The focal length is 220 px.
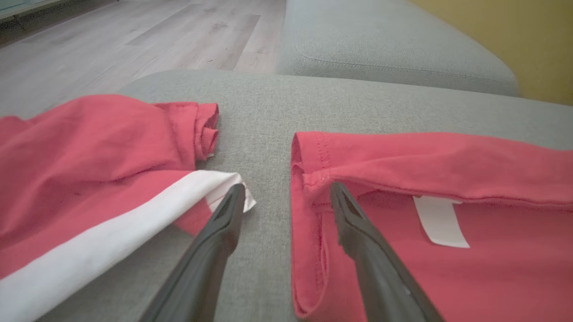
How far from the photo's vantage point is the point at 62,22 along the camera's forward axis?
1.59m

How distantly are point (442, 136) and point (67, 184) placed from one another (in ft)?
0.75

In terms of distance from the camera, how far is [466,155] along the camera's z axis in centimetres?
12.7

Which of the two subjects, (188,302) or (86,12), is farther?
(86,12)

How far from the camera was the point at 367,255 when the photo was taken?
2.70 inches

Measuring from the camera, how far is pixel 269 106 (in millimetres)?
234

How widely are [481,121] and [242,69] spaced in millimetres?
1125

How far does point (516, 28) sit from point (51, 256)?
36.05 inches

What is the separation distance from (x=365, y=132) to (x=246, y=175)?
11.7 centimetres

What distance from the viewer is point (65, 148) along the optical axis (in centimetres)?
12.6

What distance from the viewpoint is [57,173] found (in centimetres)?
10.9

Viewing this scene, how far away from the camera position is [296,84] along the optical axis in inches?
11.23

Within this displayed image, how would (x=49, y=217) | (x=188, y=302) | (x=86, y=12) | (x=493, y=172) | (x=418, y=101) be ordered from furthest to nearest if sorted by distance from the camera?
1. (x=86, y=12)
2. (x=418, y=101)
3. (x=493, y=172)
4. (x=49, y=217)
5. (x=188, y=302)

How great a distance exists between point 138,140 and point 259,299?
117 millimetres

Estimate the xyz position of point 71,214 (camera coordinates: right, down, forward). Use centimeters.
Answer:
(-11.0, 2.3, 10.7)

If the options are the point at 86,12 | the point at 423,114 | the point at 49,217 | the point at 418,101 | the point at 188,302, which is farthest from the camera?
the point at 86,12

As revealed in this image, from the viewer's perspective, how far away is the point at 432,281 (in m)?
0.12

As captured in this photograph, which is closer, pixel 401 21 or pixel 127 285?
pixel 127 285

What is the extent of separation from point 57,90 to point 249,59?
3.003 feet

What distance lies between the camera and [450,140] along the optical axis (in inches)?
5.67

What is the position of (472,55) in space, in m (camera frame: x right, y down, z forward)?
(0.423, -0.262, 0.475)

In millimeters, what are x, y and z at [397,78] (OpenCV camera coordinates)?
(230, -192, 449)

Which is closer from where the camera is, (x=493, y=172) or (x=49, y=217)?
(x=49, y=217)
